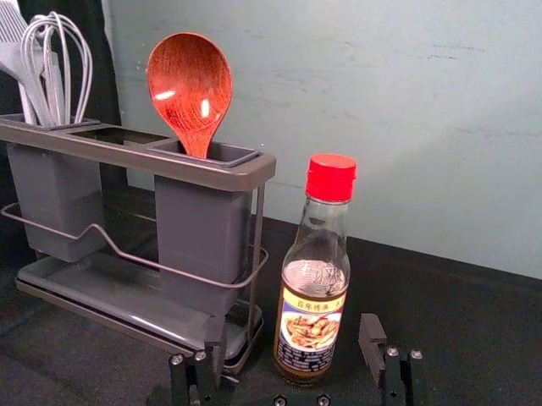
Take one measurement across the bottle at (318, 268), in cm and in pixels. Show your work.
Actual size ≈ 4.5 cm
Edges: (282, 264), (349, 272)
Size in pixels = sqrt((349 - 282)^2 + (272 - 264)^2) = 67 px
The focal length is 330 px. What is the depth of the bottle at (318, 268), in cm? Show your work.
Depth = focal length * actual size / size in pixels = 330 * 4.5 / 67 = 22.2 cm
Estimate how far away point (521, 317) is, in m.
0.35
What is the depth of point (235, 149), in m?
0.25
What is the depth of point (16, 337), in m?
0.27
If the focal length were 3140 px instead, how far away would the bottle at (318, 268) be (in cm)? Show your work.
Depth = focal length * actual size / size in pixels = 3140 * 4.5 / 67 = 210.9 cm
